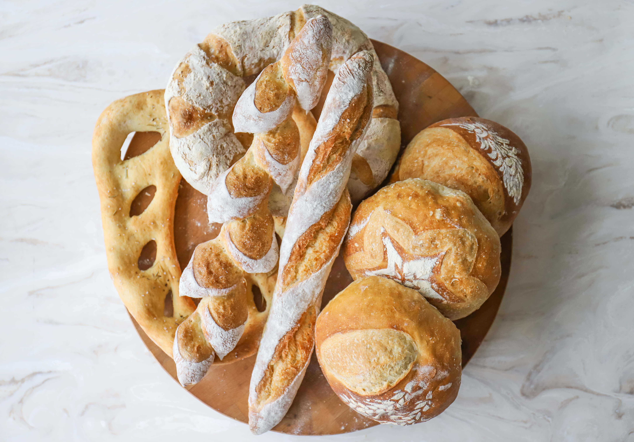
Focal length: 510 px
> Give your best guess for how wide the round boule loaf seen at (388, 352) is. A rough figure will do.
157 mm
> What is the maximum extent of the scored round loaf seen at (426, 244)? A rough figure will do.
163 mm
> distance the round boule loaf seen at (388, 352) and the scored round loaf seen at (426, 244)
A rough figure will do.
114 mm
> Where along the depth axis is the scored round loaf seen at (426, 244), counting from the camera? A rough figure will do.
512 mm
